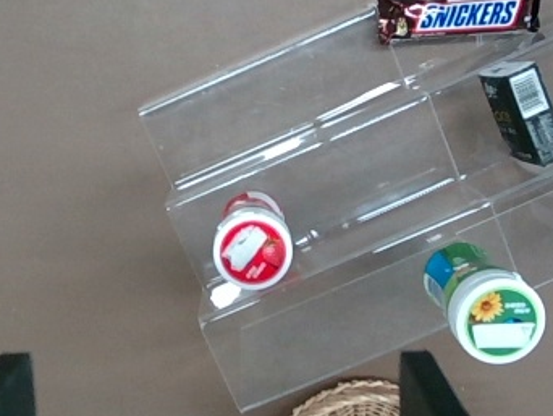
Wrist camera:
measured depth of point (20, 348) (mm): 615
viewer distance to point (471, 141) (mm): 587
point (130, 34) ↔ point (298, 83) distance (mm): 156
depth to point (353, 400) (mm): 615
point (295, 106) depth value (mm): 571
